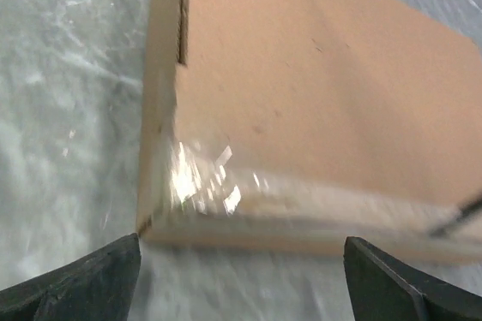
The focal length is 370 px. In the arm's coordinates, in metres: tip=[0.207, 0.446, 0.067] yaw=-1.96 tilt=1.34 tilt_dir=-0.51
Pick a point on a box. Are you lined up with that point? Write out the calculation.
Box: at (324, 134)
Going straight down, the gripper lands at: (197, 275)
Gap right in the picture ≈ 0.041 m
Gap up in the picture ≈ 0.062 m
Picture right, in the arm's axes = (cos(yaw), sin(yaw)) = (cos(-1.96), sin(-1.96)) = (-0.379, -0.925)
Picture up, in the arm's axes = (-sin(yaw), cos(yaw)) = (0.925, -0.379)
Move = gap right × picture right + gap up × picture up = 0.041 × (-0.379, -0.925) + 0.062 × (0.925, -0.379) = (0.042, -0.061) m
New position = tip + move = (0.207, 0.446) + (0.042, -0.061) = (0.249, 0.385) m
Distance to move = √(0.042² + (-0.061)²) = 0.074 m
Lined up (within 0.02 m)? 0.074 ≥ 0.02, so no
